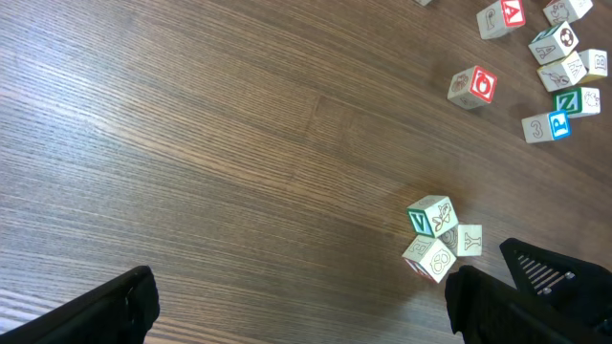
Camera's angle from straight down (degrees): 18
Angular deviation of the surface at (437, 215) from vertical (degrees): 89
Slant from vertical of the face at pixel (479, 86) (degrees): 89
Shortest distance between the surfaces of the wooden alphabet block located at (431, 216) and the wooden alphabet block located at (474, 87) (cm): 10.2
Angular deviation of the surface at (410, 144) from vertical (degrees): 90
